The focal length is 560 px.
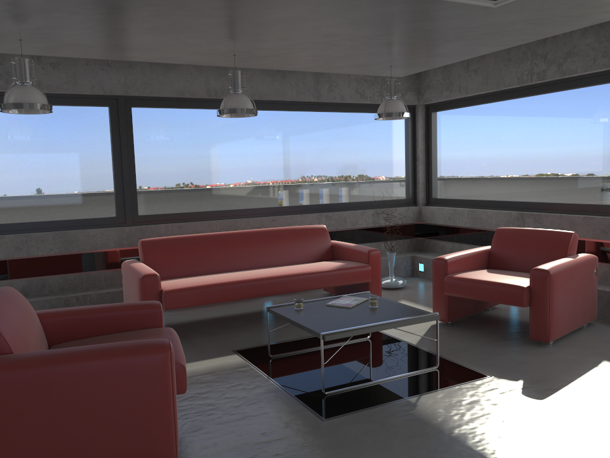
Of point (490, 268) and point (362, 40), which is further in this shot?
point (490, 268)

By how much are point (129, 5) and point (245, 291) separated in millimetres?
2725

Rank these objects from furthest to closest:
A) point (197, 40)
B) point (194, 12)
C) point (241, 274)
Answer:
point (241, 274)
point (197, 40)
point (194, 12)

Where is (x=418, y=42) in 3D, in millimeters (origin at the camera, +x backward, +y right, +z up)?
(-5016, 1010, 1661)

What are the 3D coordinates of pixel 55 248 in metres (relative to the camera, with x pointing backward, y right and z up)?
(-6.13, -2.73, -0.21)

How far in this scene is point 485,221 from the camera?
7.24 meters

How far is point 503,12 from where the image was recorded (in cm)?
414

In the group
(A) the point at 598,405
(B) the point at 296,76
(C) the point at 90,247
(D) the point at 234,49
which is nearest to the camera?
(A) the point at 598,405

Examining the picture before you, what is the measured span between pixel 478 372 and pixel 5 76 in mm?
5368

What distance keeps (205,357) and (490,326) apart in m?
2.69

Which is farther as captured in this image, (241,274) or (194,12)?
(241,274)

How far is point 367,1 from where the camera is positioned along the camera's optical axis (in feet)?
12.3

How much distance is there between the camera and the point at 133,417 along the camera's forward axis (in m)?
2.82

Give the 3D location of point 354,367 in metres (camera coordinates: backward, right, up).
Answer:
(-4.37, 0.39, -1.08)

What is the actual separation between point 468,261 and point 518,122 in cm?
231

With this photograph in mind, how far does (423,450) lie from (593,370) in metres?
1.86

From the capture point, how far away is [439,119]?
8152 millimetres

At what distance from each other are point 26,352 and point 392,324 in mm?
2355

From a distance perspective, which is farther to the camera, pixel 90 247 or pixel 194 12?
pixel 90 247

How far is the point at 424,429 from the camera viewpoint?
10.8ft

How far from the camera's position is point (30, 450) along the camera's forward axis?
2693 millimetres

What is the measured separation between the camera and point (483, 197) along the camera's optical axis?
749cm

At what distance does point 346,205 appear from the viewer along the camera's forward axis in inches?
312
